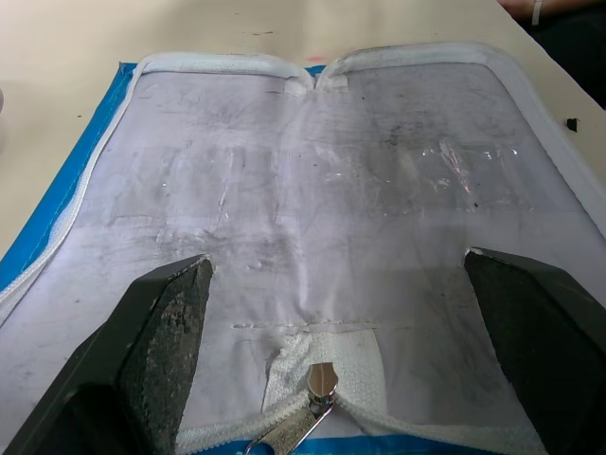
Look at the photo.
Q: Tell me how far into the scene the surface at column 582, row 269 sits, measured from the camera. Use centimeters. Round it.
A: Approximately 10 centimeters
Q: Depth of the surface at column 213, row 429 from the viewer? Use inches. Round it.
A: Approximately 3 inches
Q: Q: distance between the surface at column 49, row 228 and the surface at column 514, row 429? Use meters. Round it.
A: Approximately 0.14 meters
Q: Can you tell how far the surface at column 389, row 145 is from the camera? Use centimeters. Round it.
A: Approximately 14 centimeters
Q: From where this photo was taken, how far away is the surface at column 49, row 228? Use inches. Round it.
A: Approximately 5 inches
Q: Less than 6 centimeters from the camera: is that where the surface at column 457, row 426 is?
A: No
